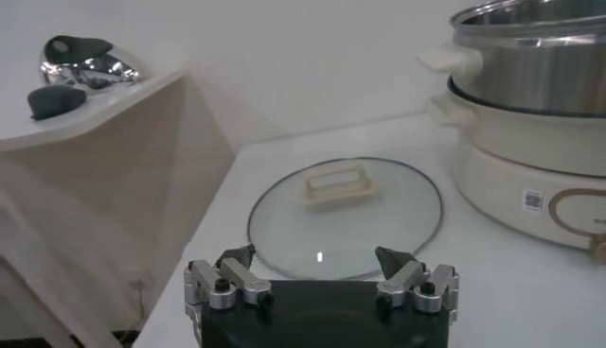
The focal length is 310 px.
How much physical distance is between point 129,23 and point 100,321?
1023 millimetres

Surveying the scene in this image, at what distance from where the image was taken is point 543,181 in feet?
0.97

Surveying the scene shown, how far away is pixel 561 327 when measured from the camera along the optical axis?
255 mm

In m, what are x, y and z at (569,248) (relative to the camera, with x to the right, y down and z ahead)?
(0.271, 0.075, 0.315)

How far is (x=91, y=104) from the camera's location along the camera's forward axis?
503 mm

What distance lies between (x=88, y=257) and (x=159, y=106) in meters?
0.64

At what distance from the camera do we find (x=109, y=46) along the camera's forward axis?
0.60 metres

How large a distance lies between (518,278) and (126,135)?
83.2 centimetres

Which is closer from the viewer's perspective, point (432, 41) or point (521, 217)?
point (521, 217)

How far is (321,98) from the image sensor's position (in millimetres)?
695

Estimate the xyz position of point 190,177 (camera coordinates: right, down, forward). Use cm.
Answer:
(-30.1, 0.6, 82.5)

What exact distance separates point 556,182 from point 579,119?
0.226 ft

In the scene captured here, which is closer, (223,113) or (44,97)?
(44,97)

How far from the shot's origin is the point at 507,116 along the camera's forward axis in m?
0.29

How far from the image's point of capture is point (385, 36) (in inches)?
24.47

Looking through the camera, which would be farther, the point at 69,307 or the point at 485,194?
the point at 69,307

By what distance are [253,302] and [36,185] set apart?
1041mm

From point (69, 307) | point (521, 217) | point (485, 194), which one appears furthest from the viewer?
point (69, 307)

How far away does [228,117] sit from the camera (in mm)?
733

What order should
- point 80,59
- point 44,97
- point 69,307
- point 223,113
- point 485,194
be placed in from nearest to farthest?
point 485,194
point 44,97
point 80,59
point 223,113
point 69,307

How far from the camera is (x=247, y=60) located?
2.177ft

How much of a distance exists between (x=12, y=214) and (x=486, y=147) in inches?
48.21

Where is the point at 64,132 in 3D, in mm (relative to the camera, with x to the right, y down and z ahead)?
(-310, -55, 398)
